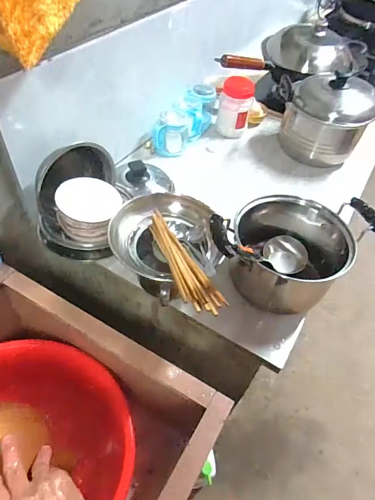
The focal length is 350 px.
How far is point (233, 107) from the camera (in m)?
1.014
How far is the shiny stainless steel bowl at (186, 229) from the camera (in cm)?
65.4
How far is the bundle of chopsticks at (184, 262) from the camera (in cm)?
60.1
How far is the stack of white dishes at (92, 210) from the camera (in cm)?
70.7
